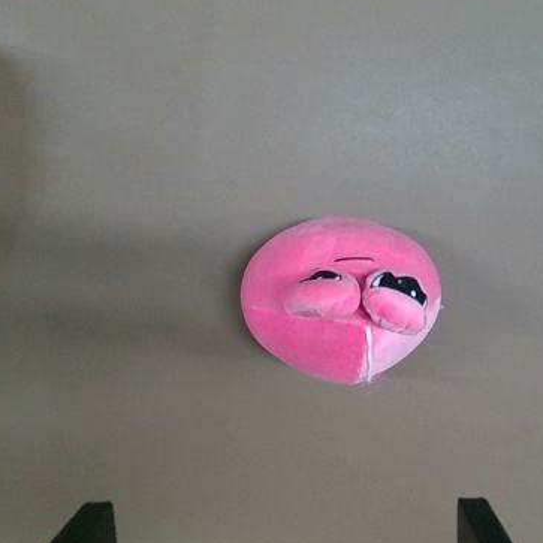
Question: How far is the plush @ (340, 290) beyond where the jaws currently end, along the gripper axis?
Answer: 27.6 centimetres.

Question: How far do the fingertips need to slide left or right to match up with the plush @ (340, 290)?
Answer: Right: 2.5 centimetres.

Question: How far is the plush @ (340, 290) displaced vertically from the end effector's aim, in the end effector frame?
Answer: Up: 3.5 centimetres.

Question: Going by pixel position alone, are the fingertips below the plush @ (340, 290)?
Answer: Yes.

